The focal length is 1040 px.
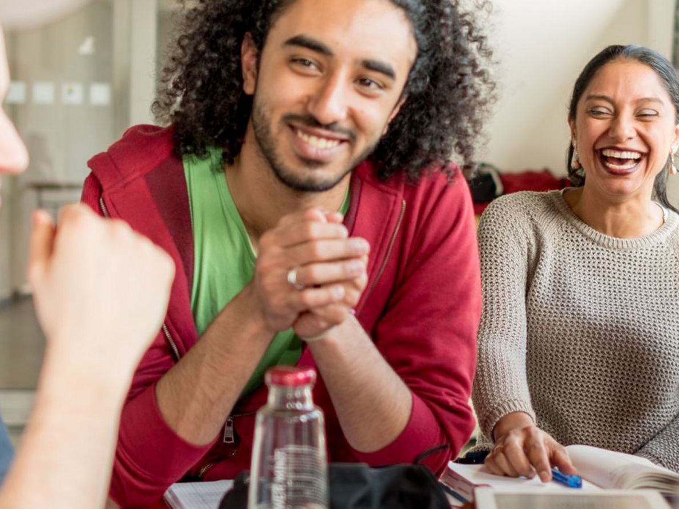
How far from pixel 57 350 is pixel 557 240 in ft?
4.46

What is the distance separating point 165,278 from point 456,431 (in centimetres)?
73

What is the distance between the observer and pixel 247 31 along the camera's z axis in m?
1.52

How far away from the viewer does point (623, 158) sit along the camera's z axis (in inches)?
69.4

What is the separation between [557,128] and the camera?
12.8 ft

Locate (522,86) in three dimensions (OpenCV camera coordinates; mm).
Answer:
(685, -629, 3860)

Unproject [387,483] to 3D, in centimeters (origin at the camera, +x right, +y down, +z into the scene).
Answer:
(4, 19, 88)

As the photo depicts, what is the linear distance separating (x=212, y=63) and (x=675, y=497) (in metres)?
0.90

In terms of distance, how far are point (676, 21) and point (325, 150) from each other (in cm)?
268

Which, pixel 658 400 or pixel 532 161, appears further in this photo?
pixel 532 161

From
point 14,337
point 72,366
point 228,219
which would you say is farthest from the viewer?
point 14,337

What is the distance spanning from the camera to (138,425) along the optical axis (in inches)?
46.4

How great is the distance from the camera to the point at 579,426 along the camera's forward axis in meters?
1.77

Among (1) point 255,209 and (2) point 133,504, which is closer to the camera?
(2) point 133,504

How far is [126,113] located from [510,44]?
56.2 inches

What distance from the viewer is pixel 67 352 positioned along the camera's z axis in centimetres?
56

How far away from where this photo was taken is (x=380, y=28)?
4.40 feet

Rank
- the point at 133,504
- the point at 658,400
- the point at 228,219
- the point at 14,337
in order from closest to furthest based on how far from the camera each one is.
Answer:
the point at 133,504, the point at 228,219, the point at 658,400, the point at 14,337

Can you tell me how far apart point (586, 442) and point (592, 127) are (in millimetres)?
545

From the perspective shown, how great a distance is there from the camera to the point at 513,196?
6.19 ft

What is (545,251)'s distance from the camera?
1.79 meters

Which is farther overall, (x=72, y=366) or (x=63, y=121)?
(x=63, y=121)

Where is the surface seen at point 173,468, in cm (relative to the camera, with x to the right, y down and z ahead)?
(-18, 23, 113)
